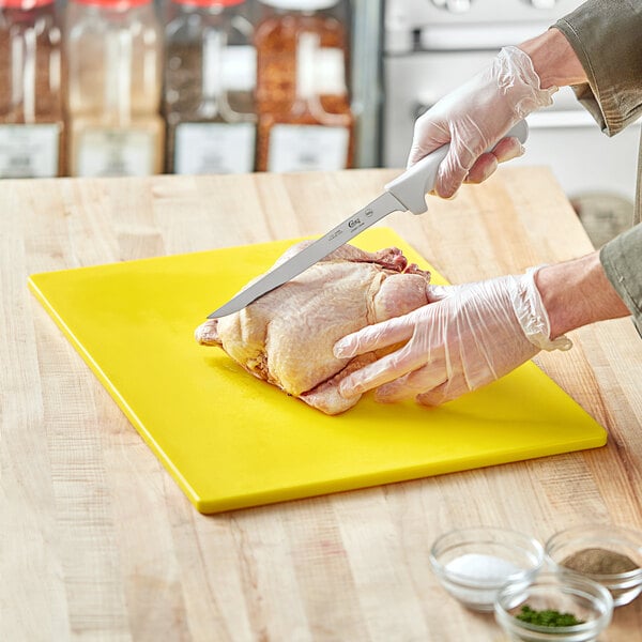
The true width of the clear plastic glove seen at x=452, y=341 is 0.1 meters.
Of the yellow cutting board and the boning knife, the one you would call bigger is the yellow cutting board.
The depth at the small glass bowl seen at x=484, y=563 is 1.3 meters.
The raw whole chicken is approximately 0.2 meters in width.
The direct distance between the boning knife seen at x=358, y=223 and the yellow cutting board seen at x=256, y=416 works out to 0.2 meters.
